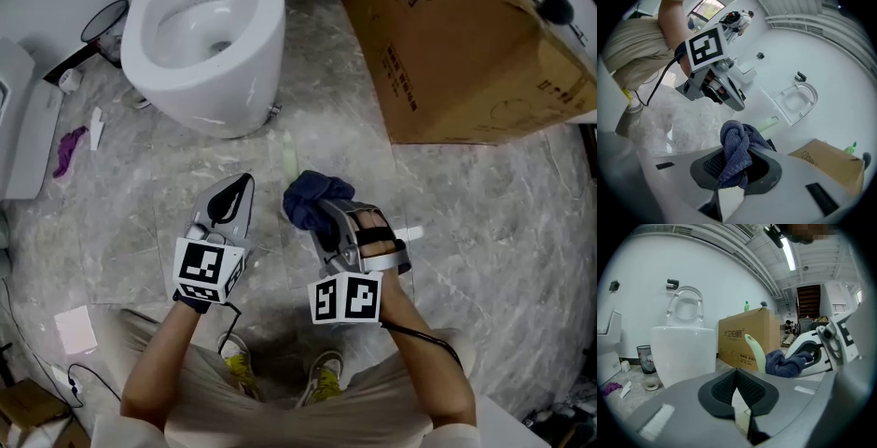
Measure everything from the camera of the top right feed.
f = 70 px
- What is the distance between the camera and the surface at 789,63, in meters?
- 0.869 m
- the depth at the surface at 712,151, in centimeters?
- 7.8 cm
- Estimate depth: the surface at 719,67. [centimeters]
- 10.5 cm
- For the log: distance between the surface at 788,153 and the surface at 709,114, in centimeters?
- 108.7 cm
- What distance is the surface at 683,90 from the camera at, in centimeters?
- 13.0 cm
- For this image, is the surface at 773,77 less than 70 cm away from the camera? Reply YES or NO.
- NO
